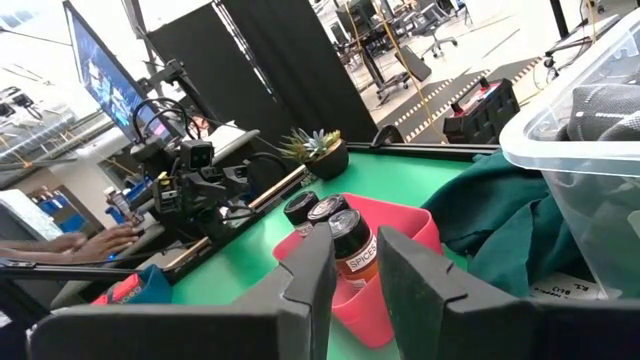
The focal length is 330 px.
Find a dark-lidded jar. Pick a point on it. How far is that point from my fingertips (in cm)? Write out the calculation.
Where the fingertips would meet: at (355, 236), depth ≈ 10.9 cm
Dark-lidded jar: at (303, 203), depth ≈ 34.5 cm
Ahead = object depth - fingertip depth = 34.5 - 10.9 = 23.6 cm
Right of the fingertips ≈ -3.2 cm
Down from the fingertips ≈ 0.5 cm
Distance = √(ahead² + right² + down²) = √(23.6² + (-3.2)² + 0.5²) = 23.8 cm
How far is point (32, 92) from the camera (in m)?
2.727
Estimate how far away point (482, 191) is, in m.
0.283
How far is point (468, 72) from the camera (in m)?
3.473
